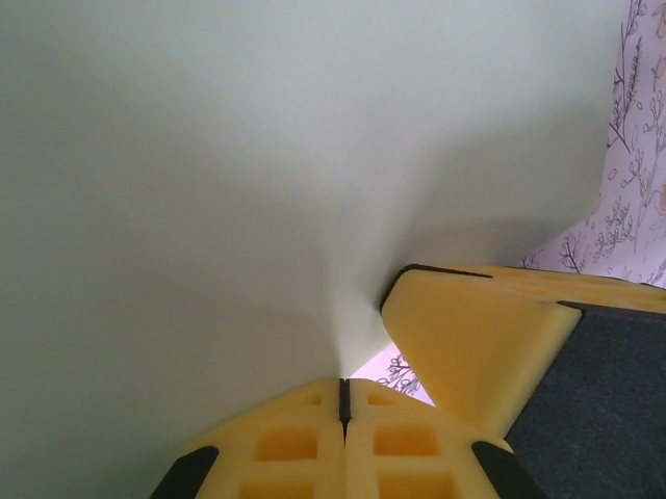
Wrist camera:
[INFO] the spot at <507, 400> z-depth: 7.4 cm
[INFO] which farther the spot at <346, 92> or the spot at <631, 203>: the spot at <631, 203>
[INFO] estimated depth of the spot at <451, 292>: 8.7 cm
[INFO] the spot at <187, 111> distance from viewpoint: 6.0 cm
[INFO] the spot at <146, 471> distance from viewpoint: 7.5 cm
